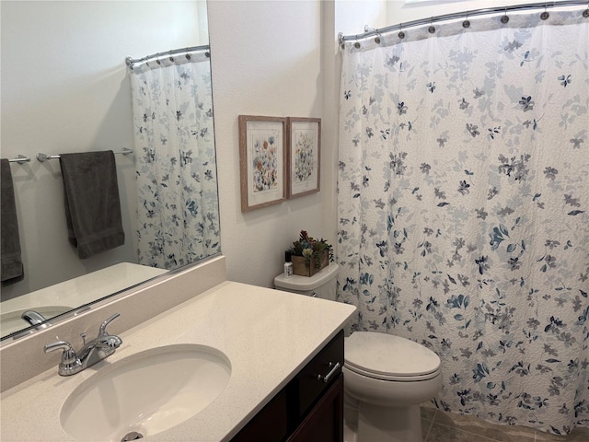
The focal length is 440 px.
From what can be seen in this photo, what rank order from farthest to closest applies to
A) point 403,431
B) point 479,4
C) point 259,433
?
1. point 479,4
2. point 403,431
3. point 259,433

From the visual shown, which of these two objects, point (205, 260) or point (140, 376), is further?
point (205, 260)

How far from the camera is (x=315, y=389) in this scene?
4.15 ft

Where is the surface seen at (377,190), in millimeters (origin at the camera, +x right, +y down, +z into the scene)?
(441, -163, 2309)

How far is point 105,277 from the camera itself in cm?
127

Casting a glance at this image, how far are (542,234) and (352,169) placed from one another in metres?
0.96

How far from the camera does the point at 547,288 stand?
2014 millimetres

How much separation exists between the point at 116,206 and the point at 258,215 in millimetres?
737

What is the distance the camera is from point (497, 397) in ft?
7.21

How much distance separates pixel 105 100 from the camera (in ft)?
4.03

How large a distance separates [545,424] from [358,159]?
1.60 meters

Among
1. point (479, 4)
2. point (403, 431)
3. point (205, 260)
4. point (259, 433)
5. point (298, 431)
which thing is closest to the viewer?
point (259, 433)

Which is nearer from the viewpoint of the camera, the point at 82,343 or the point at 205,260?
the point at 82,343

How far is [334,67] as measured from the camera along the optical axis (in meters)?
2.30

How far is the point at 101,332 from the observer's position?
3.81 feet

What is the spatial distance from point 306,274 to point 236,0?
1205mm

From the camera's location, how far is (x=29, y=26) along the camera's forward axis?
1.03 metres

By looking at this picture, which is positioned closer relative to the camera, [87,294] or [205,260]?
[87,294]

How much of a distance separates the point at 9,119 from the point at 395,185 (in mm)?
1718

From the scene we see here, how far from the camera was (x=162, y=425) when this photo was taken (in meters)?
1.12

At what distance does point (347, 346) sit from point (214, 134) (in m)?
1.13

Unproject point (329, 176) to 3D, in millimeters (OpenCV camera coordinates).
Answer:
(193, -250, 2445)

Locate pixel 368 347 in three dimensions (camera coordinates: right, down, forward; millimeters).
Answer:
(342, 584, 2016)
